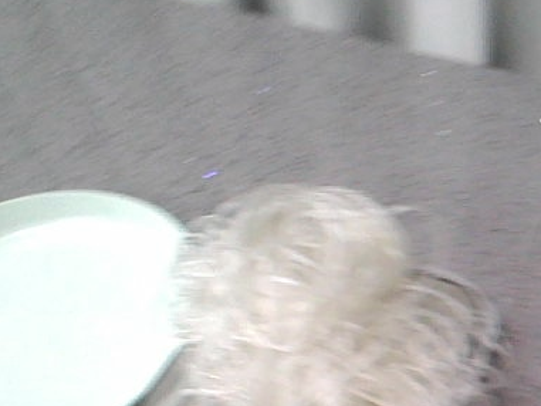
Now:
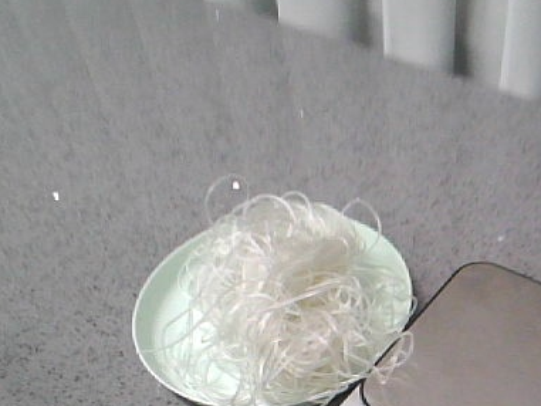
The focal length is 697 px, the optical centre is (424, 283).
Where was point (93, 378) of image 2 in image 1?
out of view
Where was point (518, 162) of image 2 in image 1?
[330, 106]
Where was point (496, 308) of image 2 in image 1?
hidden
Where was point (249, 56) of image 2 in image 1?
out of view
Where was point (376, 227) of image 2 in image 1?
[164, 201]
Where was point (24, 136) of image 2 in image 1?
out of view
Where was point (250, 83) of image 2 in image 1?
[1, 34]
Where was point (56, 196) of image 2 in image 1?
out of view
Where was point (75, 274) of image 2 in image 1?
out of view
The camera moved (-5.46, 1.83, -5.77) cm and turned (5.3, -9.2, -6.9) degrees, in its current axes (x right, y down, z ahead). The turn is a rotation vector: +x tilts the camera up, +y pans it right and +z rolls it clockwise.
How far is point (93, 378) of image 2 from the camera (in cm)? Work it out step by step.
Match in image 1: out of view, so can't triangulate
Estimated depth ≈ 45.4 cm
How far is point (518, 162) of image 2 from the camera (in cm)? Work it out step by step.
Match in image 1: (330, 106)
Lens distortion: small
Corrected for the turn = (330, 106) rotated by (-5.3, 9.2, 6.9) degrees = (461, 171)
Shift in x = 461 − 518 = -57 px
Pixels from centre = 461 − 424 = 37 px
Depth = (focal length × move right − pixels from centre × move ahead) / shift = (697 × (-5.46) − 37 × (-5.77)) / (-57) = (-3805.62 − (-213.49)) / (-57) = -3592.13 / (-57) = 63.0 cm
